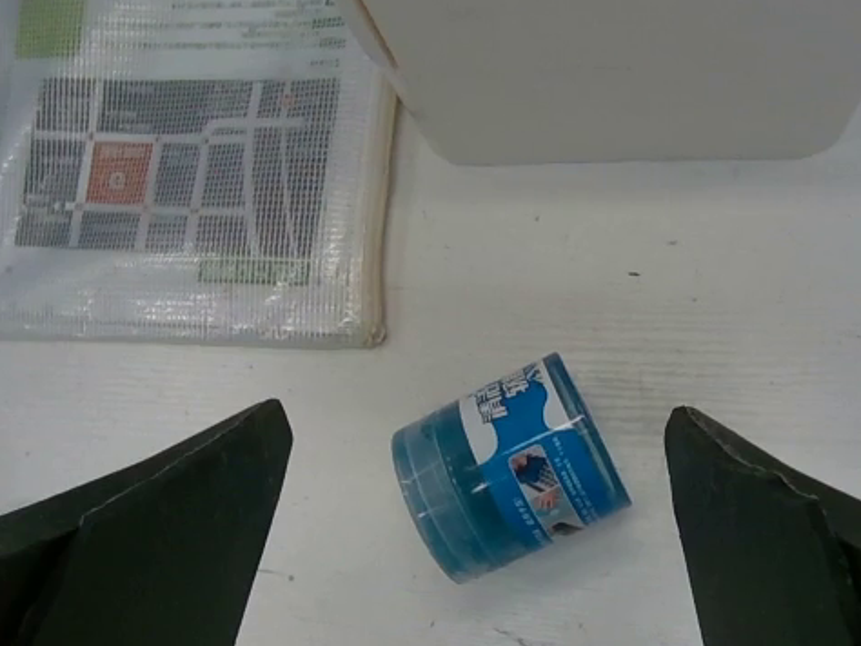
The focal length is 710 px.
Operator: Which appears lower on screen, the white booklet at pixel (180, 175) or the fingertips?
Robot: the fingertips
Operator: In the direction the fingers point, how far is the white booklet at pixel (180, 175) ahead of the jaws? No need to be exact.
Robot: 21 centimetres
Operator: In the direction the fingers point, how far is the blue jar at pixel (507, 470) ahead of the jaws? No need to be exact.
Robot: 4 centimetres
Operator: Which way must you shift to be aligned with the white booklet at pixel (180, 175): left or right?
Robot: left
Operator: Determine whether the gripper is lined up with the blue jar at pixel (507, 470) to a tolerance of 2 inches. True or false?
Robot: false
